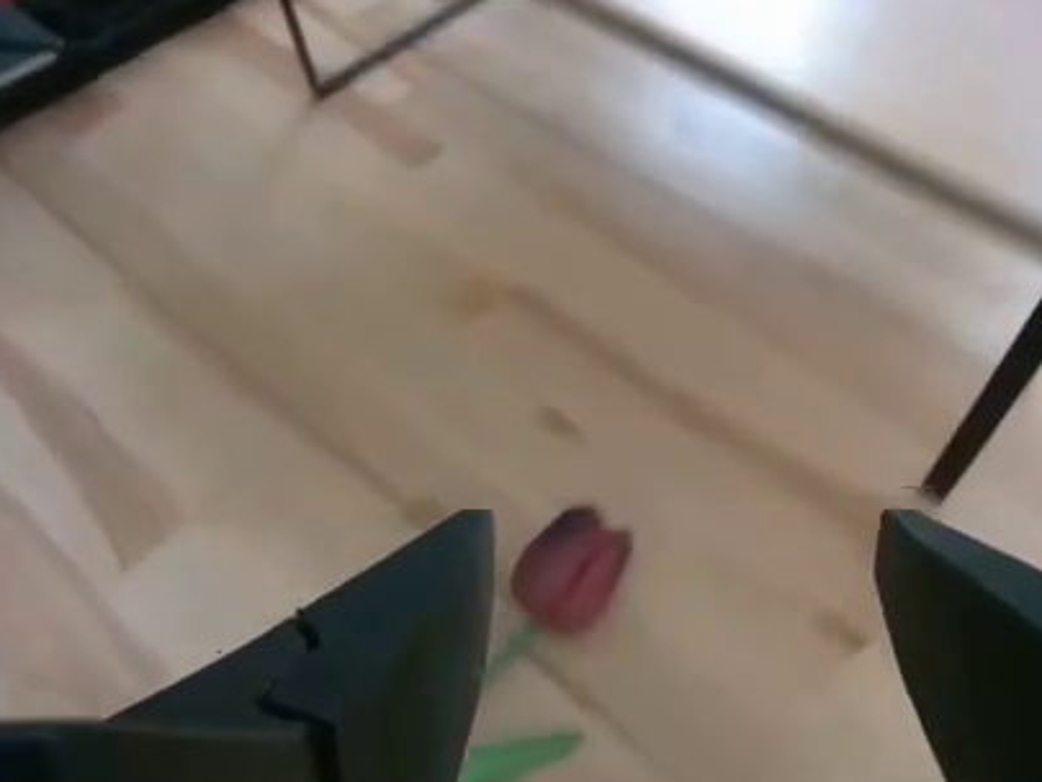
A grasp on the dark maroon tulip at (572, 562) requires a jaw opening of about 34 mm.
